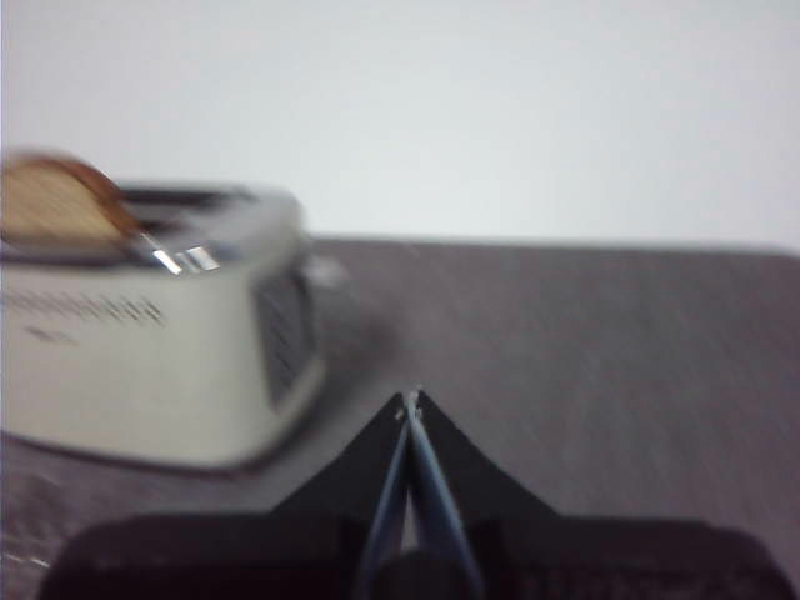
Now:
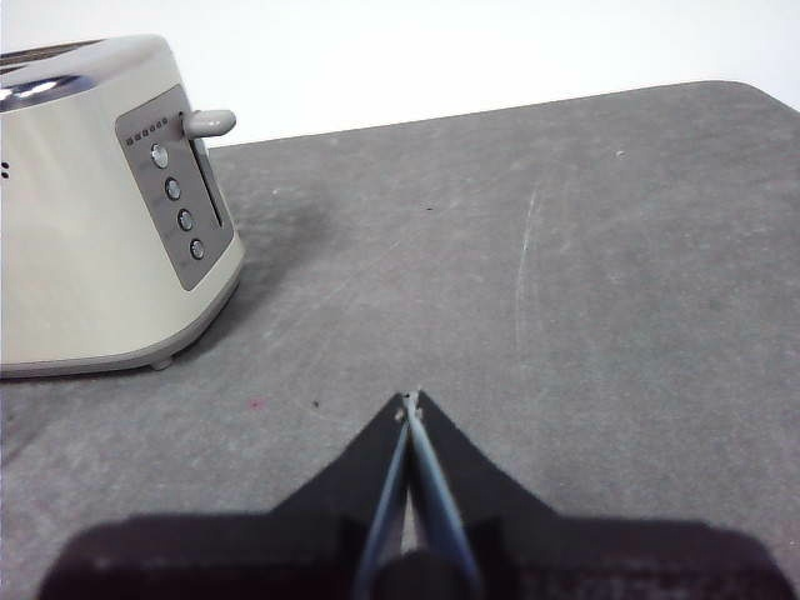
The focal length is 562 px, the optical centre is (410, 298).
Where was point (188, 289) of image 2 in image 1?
[273, 411]
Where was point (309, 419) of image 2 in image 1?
hidden
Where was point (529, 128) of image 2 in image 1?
[597, 273]
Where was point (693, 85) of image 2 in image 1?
[763, 256]
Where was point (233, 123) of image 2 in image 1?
[339, 274]
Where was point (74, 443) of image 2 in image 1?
hidden
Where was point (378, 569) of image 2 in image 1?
on the gripper
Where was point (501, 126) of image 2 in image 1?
[570, 266]
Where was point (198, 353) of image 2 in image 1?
[267, 465]
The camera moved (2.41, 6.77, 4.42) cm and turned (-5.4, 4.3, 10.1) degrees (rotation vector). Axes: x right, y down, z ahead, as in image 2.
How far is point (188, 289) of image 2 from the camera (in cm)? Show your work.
Match in image 1: (273, 411)
Lens distortion: small
Without the rotation = (273, 411) rotated by (5.4, -4.3, -10.1) degrees = (248, 385)
Shift in y = 385 - 289 = 96 px
Pixels from centre = 385 - 298 = 87 px
Depth = (focal length * move down - pixels from centre * move ahead) / shift = (562 * 6.77 - 87 * 4.42) / 96 = (3804.74 - 384.54) / 96 = 3420.2 / 96 = 35.6 cm
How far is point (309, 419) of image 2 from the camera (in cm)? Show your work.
Match in image 1: hidden, so can't triangulate
Estimated depth ≈ 30.9 cm
